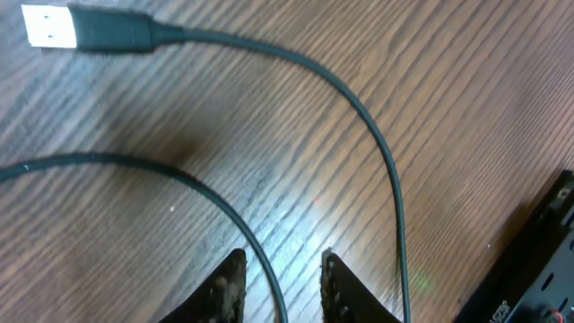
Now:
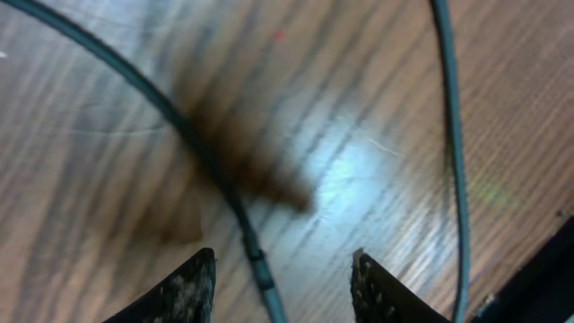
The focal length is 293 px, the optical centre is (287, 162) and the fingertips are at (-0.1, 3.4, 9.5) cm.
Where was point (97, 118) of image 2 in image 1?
[211, 243]
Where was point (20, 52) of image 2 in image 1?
[183, 207]
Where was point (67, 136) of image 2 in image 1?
[191, 253]
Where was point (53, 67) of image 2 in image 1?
[198, 215]
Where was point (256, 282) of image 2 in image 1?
out of view
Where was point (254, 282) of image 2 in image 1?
out of view
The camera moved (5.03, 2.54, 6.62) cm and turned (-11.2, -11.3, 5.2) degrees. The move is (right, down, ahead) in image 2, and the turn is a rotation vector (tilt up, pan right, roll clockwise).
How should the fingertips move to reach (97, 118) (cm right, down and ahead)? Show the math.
In image 1: (211, 243)
Lens distortion: small
Without the rotation = (211, 243) rotated by (11.2, 11.3, -5.2) degrees = (277, 186)
Disparity in x = 277 - 97 = 180 px
Pixels from centre = 277 - 287 = -10 px
Depth = (focal length * move right - pixels from centre * move ahead) / disparity = (293 * 5.03 - (-10) * 6.62) / 180 = (1473.79 - (-66.2)) / 180 = 1539.99 / 180 = 8.6 cm
Right of the camera = (x - centre x) * depth / focal length = (97 - 287) * 8.6 / 293 = -5.6 cm
Down from the camera = (y - centre y) * depth / focal length = (118 - 162) * 8.6 / 293 = -1.3 cm
From the fingertips = (right, down, depth) - fingertips = (-5.6, -1.3, 8.6) - (-0.1, 3.4, 9.5) = (-5.5, -4.7, -0.9) cm
Is that point where the fingertips would close? no
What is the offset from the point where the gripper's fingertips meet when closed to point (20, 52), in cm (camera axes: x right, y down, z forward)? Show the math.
In image 1: (183, 207)
Lens distortion: small
Without the rotation = (183, 207) rotated by (11.2, 11.3, -5.2) degrees = (247, 155)
Disparity in x = 247 - 20 = 227 px
Pixels from centre = 247 - 287 = -40 px
Depth = (focal length * move right - pixels from centre * move ahead) / disparity = (293 * 5.03 - (-40) * 6.62) / 227 = (1473.79 - (-264.8)) / 227 = 1738.59 / 227 = 7.7 cm
Right of the camera = (x - centre x) * depth / focal length = (20 - 287) * 7.7 / 293 = -7.0 cm
Down from the camera = (y - centre y) * depth / focal length = (52 - 162) * 7.7 / 293 = -2.9 cm
From the fingertips = (right, down, depth) - fingertips = (-7.0, -2.9, 7.7) - (-0.1, 3.4, 9.5) = (-6.9, -6.3, -1.8) cm
Is that point where the fingertips would close? no
